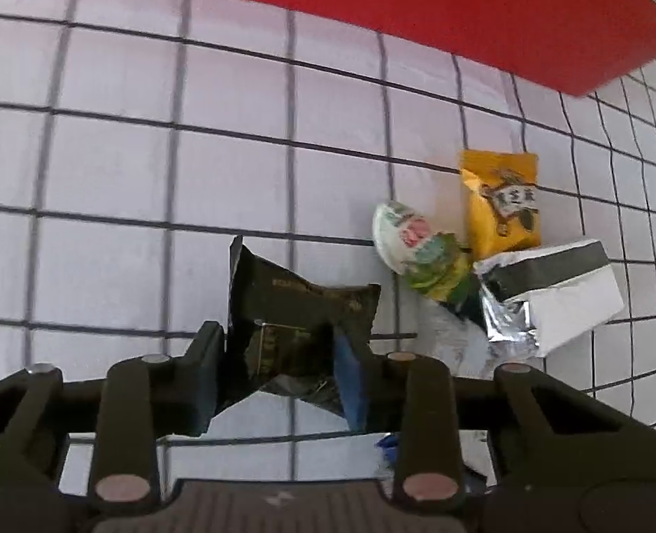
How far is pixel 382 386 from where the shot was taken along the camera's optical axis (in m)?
0.100

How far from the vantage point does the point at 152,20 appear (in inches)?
7.23

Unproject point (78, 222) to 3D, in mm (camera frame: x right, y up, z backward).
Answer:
(-84, 14, -163)

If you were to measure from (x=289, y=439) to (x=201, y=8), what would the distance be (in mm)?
176

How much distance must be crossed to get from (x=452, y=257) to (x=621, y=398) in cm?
18.0

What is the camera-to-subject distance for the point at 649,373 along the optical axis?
30.9 centimetres

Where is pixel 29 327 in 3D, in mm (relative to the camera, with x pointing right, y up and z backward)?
(-97, -22, -151)

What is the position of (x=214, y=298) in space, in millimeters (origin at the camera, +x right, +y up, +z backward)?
(-40, -12, -183)

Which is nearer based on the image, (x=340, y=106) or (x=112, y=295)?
(x=112, y=295)

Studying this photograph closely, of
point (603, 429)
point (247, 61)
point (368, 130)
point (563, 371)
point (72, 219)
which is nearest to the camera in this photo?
point (603, 429)

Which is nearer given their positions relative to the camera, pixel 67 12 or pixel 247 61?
pixel 67 12

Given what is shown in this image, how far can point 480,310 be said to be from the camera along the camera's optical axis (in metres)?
0.213

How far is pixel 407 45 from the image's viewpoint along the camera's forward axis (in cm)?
24.2

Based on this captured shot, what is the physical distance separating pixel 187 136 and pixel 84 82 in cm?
4.5

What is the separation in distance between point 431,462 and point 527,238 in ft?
0.596

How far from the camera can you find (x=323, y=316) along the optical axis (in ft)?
0.486

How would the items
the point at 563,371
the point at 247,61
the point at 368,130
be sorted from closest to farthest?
1. the point at 247,61
2. the point at 368,130
3. the point at 563,371

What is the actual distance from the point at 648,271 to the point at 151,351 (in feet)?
1.070

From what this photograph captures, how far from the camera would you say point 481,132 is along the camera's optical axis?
0.257 meters

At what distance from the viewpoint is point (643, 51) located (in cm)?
23.3

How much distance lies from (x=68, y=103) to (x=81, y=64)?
17 millimetres

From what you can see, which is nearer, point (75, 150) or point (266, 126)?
point (75, 150)

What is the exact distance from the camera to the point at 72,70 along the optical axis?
16.7 cm
